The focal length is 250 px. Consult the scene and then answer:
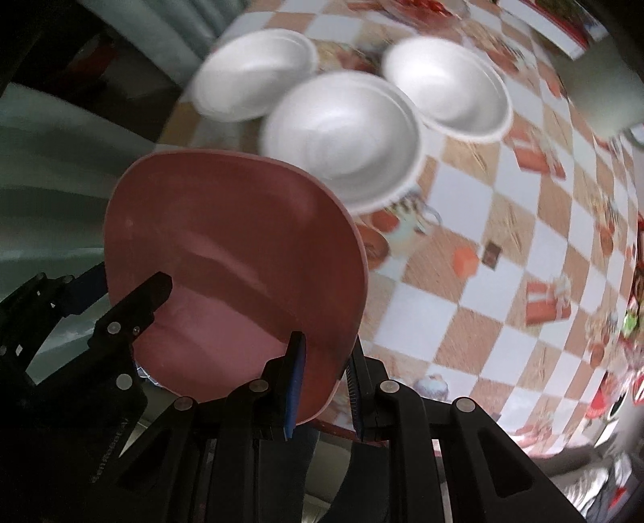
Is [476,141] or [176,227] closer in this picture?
[176,227]

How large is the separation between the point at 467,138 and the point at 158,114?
1.278 m

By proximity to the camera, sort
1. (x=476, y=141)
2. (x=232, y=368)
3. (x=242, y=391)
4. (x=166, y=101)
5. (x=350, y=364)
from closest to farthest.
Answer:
(x=242, y=391), (x=350, y=364), (x=232, y=368), (x=476, y=141), (x=166, y=101)

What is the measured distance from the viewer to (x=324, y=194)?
8.9cm

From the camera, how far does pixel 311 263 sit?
0.112 m

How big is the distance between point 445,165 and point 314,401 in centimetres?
23.2

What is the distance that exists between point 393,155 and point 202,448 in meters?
0.250

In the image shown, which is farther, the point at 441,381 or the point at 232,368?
the point at 441,381

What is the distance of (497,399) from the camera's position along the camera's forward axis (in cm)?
21.9

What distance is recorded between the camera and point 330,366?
0.354 ft

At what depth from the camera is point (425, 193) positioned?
0.212 m

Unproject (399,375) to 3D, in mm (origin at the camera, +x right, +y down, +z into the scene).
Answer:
(77, 103, 230)

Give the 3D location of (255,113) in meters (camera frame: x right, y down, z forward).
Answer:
(-0.072, -0.170, 0.215)

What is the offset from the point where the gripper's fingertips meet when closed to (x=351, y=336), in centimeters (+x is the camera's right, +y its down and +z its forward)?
(1.0, -1.1, -3.1)

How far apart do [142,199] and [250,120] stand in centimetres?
17.9

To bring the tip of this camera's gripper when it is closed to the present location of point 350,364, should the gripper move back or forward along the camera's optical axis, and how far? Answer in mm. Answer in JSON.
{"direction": "back", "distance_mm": 35}

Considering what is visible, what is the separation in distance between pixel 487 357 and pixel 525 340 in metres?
0.057

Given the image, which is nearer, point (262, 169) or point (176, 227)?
point (262, 169)

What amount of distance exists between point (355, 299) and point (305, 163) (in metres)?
0.172

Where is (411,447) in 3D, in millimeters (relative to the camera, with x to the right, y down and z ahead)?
(22, 44, 49)

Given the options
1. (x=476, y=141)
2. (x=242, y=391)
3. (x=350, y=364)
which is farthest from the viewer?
(x=476, y=141)

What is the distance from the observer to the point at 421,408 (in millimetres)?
63

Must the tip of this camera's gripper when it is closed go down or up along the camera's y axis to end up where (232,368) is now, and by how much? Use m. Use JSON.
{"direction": "down", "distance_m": 0.021}

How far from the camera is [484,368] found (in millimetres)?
219

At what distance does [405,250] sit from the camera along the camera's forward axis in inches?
8.62

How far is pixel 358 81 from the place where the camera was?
0.600 ft

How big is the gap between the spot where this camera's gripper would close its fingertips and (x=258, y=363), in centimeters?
4.3
